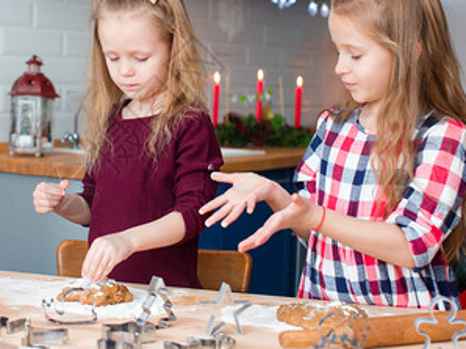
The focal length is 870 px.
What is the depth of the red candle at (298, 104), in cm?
332.0
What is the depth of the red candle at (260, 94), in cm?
333.2
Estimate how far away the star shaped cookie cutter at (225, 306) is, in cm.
121.5
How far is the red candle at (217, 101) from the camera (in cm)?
311.7
